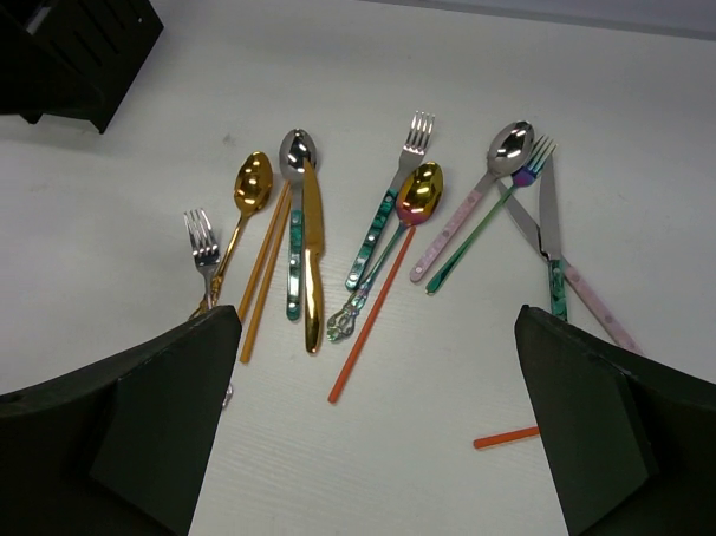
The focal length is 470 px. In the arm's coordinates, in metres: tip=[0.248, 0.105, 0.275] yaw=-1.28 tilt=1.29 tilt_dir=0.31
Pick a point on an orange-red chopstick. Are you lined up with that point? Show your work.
Orange-red chopstick: pixel (345, 373)
Going straight down, the gripper lands at: (404, 410)
Error right in the picture ~ -0.052 m
Error up in the picture ~ 0.032 m
Picture right, in the arm's axes = (cos(yaw), sin(yaw)) = (cos(-1.28), sin(-1.28)) = (0.287, -0.958)
Picture up, in the arm's axes = (-sin(yaw), cos(yaw)) = (0.958, 0.287)
Move = error right * picture right + error up * picture up = -0.052 * (0.287, -0.958) + 0.032 * (0.958, 0.287) = (0.016, 0.059) m
New position = tip + move = (0.248, 0.105) + (0.016, 0.059) = (0.264, 0.164) m
Length of the move = sqrt(0.016**2 + 0.059**2) = 0.061 m
Lined up (within 0.02 m)? 0.061 >= 0.02, so no
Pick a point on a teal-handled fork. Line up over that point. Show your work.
Teal-handled fork: pixel (524, 178)
Going straight down, the gripper lands at: (404, 410)
Error right in the picture ~ 0.129 m
Error up in the picture ~ 0.226 m
Picture right, in the arm's axes = (cos(yaw), sin(yaw)) = (cos(-1.28), sin(-1.28)) = (0.287, -0.958)
Picture up, in the arm's axes = (-sin(yaw), cos(yaw)) = (0.958, 0.287)
Move = error right * picture right + error up * picture up = 0.129 * (0.287, -0.958) + 0.226 * (0.958, 0.287) = (0.254, -0.059) m
New position = tip + move = (0.248, 0.105) + (0.254, -0.059) = (0.502, 0.046) m
Length of the move = sqrt(0.254**2 + (-0.059)**2) = 0.261 m
Lined up already (within 0.02 m)? 0.261 >= 0.02, so no
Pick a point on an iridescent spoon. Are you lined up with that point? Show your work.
Iridescent spoon: pixel (421, 193)
Going straight down, the gripper lands at: (404, 410)
Error right in the picture ~ 0.023 m
Error up in the picture ~ 0.201 m
Picture right, in the arm's axes = (cos(yaw), sin(yaw)) = (cos(-1.28), sin(-1.28)) = (0.287, -0.958)
Picture up, in the arm's axes = (-sin(yaw), cos(yaw)) = (0.958, 0.287)
Move = error right * picture right + error up * picture up = 0.023 * (0.287, -0.958) + 0.201 * (0.958, 0.287) = (0.199, 0.036) m
New position = tip + move = (0.248, 0.105) + (0.199, 0.036) = (0.447, 0.141) m
Length of the move = sqrt(0.199**2 + 0.036**2) = 0.202 m
Lined up (within 0.02 m)? 0.202 >= 0.02, so no
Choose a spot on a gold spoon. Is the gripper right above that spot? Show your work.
Gold spoon: pixel (253, 184)
Going straight down, the gripper lands at: (404, 410)
Error right in the picture ~ -0.150 m
Error up in the picture ~ 0.222 m
Picture right, in the arm's axes = (cos(yaw), sin(yaw)) = (cos(-1.28), sin(-1.28)) = (0.287, -0.958)
Picture up, in the arm's axes = (-sin(yaw), cos(yaw)) = (0.958, 0.287)
Move = error right * picture right + error up * picture up = -0.150 * (0.287, -0.958) + 0.222 * (0.958, 0.287) = (0.170, 0.207) m
New position = tip + move = (0.248, 0.105) + (0.170, 0.207) = (0.418, 0.312) m
Length of the move = sqrt(0.170**2 + 0.207**2) = 0.268 m
Lined up (within 0.02 m)? 0.268 >= 0.02, so no
